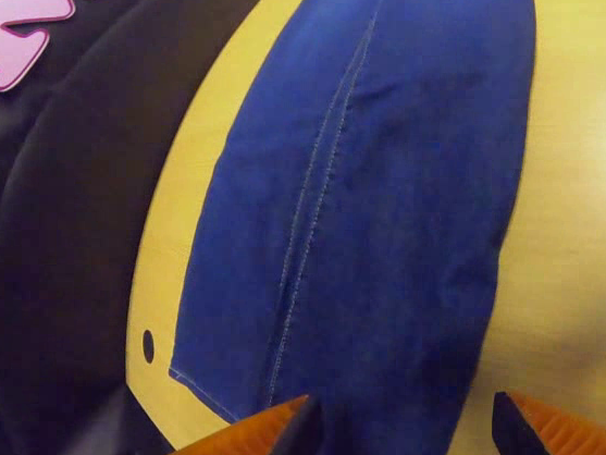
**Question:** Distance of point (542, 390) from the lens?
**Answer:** 121 millimeters.

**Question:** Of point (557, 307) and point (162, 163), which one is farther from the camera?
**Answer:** Point (162, 163).

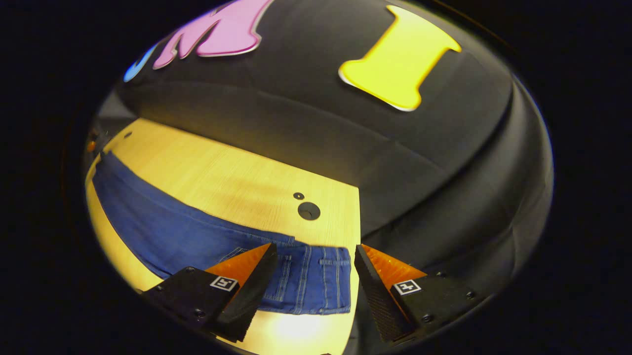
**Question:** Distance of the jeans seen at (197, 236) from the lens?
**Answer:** 231 millimeters.

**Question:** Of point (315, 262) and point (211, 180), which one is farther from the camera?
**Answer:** Point (211, 180).

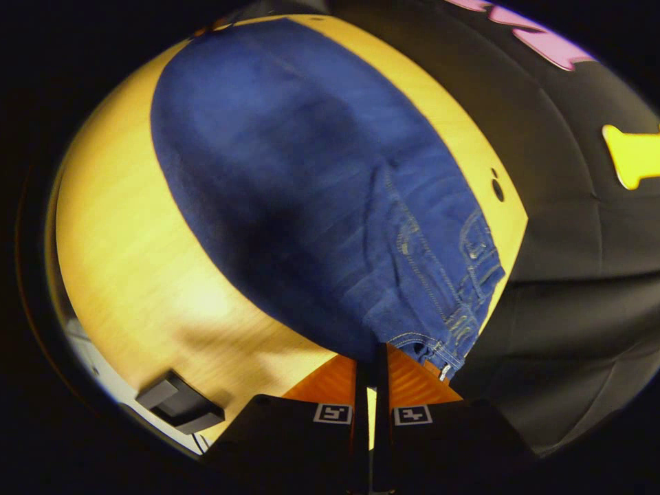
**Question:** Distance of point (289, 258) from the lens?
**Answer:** 137 millimeters.

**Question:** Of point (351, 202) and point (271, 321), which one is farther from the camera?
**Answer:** Point (351, 202).

